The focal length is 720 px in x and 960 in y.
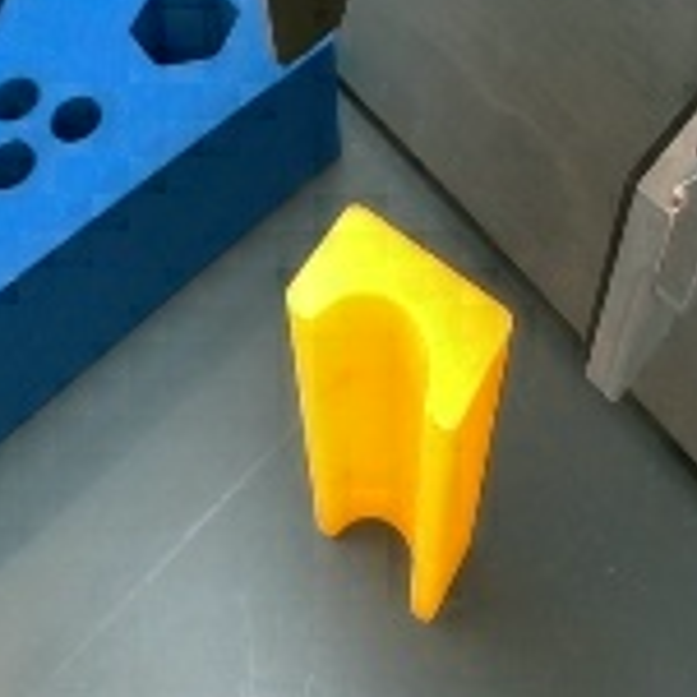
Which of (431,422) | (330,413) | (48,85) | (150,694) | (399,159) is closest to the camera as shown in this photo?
(431,422)

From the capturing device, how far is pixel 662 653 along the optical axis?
0.23 m

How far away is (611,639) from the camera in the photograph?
9.17 inches

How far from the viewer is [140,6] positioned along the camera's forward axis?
0.30m

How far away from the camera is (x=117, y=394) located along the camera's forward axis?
0.28 meters

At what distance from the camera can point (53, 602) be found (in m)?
0.25

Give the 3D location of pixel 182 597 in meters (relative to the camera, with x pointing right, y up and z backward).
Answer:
(-0.054, -0.062, -0.247)

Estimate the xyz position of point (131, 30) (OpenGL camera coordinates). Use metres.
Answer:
(-0.087, 0.097, -0.294)

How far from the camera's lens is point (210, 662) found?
238 millimetres

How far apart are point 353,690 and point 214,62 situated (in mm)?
181

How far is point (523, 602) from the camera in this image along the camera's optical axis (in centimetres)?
24.0

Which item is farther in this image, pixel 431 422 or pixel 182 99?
pixel 182 99

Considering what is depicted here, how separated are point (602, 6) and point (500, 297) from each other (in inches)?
3.68

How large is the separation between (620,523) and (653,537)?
12mm

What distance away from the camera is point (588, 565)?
9.60 inches

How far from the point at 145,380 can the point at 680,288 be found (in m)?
0.22

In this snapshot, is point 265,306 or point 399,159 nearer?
point 265,306

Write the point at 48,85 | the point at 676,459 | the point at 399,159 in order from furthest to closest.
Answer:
the point at 399,159, the point at 48,85, the point at 676,459

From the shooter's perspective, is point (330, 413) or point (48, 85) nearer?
point (330, 413)

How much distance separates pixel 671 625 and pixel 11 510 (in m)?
0.23

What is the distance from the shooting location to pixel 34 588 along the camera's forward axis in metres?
0.25

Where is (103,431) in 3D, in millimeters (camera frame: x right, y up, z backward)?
(-89, -23, -274)

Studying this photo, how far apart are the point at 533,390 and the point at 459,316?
0.12 meters
